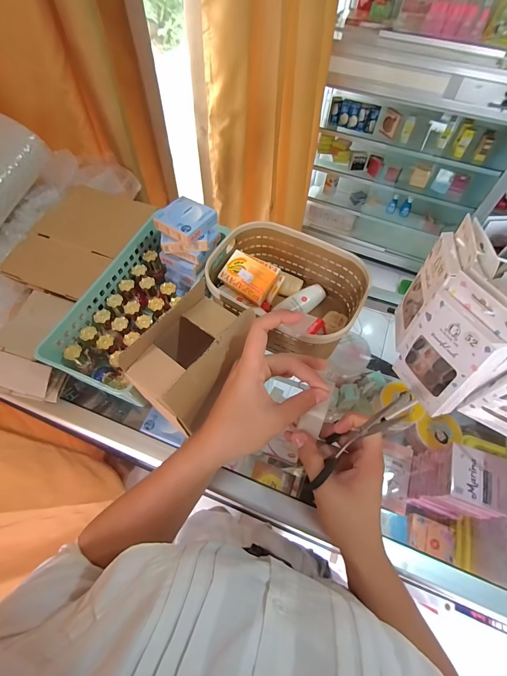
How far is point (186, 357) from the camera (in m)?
0.300
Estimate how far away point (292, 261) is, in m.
0.415
